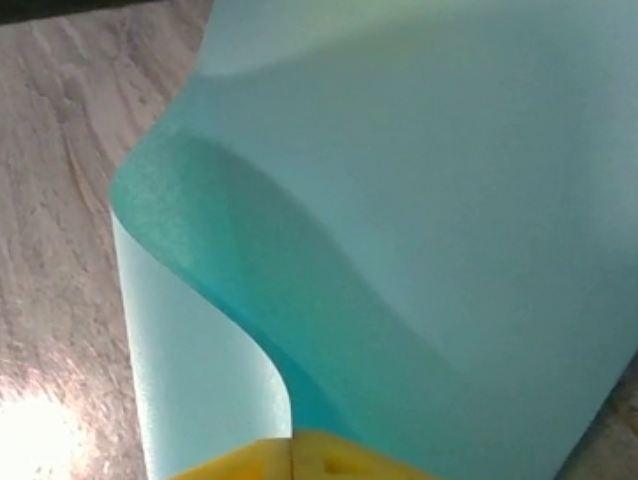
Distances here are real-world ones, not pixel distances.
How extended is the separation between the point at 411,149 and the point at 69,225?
10.6 centimetres

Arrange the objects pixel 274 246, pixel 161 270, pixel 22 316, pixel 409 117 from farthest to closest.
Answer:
pixel 22 316
pixel 161 270
pixel 274 246
pixel 409 117

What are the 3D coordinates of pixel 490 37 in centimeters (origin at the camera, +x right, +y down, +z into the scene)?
(2.4, -2.8, 9.6)

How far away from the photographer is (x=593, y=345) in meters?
0.09

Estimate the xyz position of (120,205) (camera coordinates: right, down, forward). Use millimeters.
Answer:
(-46, -8, 156)

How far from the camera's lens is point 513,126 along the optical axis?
0.09 metres

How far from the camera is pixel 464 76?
99mm

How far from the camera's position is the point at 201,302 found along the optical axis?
13.7cm

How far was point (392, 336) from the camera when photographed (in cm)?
10.9

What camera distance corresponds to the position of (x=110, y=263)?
0.535ft

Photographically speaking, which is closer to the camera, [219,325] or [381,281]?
[381,281]

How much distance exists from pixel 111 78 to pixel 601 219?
118 millimetres

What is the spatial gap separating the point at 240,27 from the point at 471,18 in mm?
49

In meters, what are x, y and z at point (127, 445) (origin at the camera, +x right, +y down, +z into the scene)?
(-0.044, 0.047, 0.159)

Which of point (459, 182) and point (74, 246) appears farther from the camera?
point (74, 246)

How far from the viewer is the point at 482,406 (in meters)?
0.10

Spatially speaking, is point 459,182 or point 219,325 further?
point 219,325

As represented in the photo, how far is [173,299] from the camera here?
14.3 cm

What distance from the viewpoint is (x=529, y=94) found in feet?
0.30

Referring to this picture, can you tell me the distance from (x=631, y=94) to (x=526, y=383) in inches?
1.56

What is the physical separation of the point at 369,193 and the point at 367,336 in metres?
0.02

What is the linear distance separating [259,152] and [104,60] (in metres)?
0.06

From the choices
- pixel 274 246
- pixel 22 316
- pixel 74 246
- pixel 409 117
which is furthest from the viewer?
pixel 22 316
